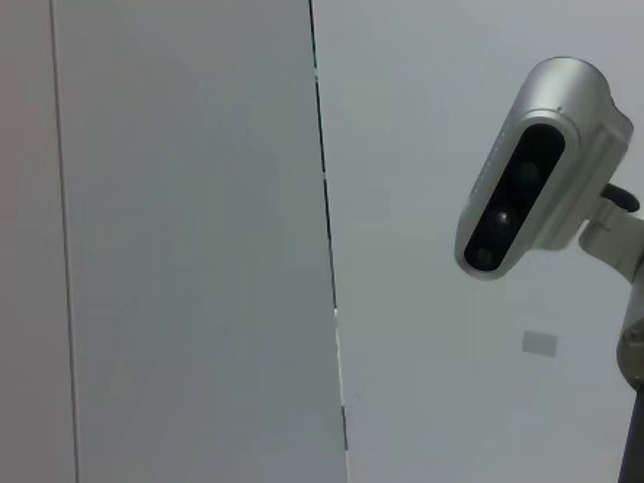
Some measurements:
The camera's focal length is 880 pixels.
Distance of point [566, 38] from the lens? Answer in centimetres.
85.2 cm
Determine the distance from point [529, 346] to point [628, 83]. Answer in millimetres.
260 mm
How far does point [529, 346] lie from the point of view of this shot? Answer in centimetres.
85.5 cm
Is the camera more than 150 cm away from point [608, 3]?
No
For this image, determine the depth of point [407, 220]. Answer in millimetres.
907 mm
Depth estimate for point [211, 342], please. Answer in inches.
28.6 in
